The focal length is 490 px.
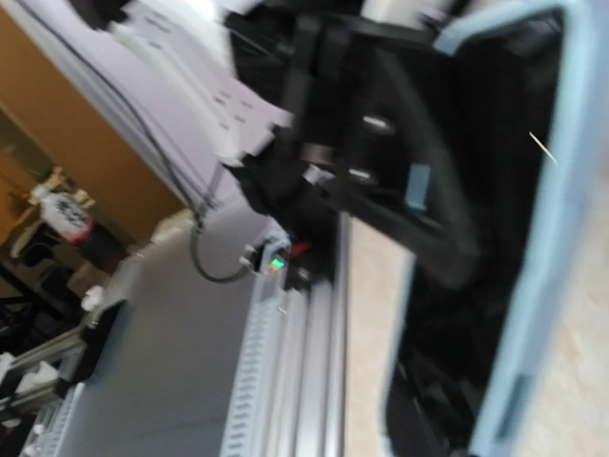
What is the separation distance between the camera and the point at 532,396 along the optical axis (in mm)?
101

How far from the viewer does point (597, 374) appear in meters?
0.284

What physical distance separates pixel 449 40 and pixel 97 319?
2.682ft

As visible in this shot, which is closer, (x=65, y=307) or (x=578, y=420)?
(x=578, y=420)

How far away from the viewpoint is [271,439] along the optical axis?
41.3cm

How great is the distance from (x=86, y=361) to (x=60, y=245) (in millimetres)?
2821

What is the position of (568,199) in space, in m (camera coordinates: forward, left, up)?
(0.090, -0.054, 0.006)

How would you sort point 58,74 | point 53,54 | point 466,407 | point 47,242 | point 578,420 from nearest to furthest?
point 466,407 < point 578,420 < point 53,54 < point 58,74 < point 47,242

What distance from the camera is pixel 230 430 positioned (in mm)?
451

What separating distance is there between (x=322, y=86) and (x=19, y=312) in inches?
147.50

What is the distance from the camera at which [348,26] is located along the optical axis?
0.158 meters

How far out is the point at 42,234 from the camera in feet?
10.137

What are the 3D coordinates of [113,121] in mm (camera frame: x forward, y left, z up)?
(759, 306, 176)

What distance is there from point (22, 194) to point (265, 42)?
19.430 feet

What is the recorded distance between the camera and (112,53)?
705mm

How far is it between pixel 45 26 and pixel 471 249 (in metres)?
0.763

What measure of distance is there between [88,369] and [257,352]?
35.3 cm

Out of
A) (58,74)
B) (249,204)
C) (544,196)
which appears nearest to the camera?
(544,196)

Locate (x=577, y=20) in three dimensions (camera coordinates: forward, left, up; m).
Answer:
(0.088, -0.058, 0.043)

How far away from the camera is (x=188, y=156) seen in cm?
82.3

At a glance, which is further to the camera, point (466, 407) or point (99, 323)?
point (99, 323)

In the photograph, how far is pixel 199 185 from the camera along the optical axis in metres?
0.852

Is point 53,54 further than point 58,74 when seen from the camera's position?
No
